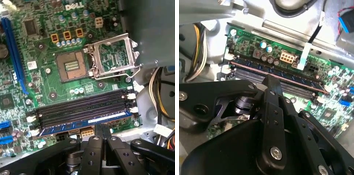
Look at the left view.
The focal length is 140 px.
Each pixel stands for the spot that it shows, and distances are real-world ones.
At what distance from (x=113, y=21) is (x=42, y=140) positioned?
0.694ft

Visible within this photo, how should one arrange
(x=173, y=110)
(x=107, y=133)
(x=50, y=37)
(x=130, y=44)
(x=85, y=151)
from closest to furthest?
(x=85, y=151)
(x=107, y=133)
(x=130, y=44)
(x=50, y=37)
(x=173, y=110)

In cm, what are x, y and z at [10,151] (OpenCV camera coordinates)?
(-12.3, 10.3, 23.0)

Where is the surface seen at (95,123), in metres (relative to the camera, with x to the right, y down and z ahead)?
(0.011, 0.049, 0.200)

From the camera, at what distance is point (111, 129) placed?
0.727ft

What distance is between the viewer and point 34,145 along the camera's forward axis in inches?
9.09

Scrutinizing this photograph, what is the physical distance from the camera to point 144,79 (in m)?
0.232

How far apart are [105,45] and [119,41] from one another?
2.1 cm

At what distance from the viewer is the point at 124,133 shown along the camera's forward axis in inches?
9.39

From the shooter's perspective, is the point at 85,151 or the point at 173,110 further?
the point at 173,110

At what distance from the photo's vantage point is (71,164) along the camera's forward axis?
105 millimetres

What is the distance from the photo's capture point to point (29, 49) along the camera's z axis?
0.711ft

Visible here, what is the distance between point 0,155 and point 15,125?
0.057 meters

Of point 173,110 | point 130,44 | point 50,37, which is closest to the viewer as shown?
point 130,44

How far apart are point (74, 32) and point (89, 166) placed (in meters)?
0.187

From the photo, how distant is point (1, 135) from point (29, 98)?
0.075m

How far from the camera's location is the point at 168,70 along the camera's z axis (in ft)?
0.758

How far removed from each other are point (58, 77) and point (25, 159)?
0.147m

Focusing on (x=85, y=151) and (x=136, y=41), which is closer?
(x=85, y=151)

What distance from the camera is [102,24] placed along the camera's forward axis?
0.702 feet

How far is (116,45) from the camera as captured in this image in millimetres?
217

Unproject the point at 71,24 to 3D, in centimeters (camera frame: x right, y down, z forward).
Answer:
(-2.3, -9.3, 21.4)

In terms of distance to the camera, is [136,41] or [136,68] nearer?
[136,41]
